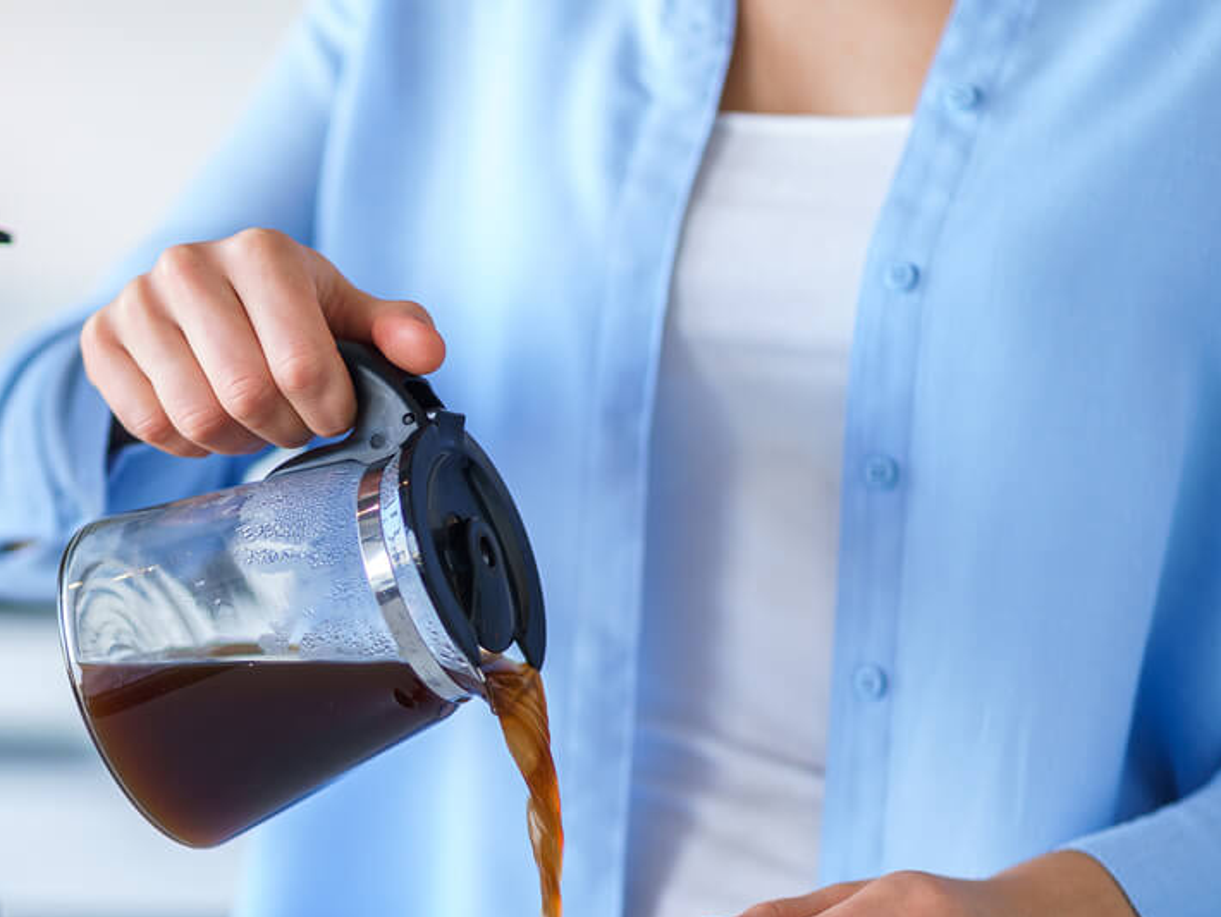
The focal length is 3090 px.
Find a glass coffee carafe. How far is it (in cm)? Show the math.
Position in the image: (298, 615)
Edge pixels: (97, 747), (499, 477)
Span in the image = √((499 - 97)² + (747 - 477)²) = 484 px
Real span ≈ 15.0 cm
Distance = focal length · real span / span in the image = 3090 · 15.0 / 484 = 95.8 cm
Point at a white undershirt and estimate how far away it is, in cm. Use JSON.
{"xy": [747, 518], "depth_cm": 121.1}
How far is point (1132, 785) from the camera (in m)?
1.20
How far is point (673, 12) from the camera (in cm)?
124.0
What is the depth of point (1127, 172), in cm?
114.6
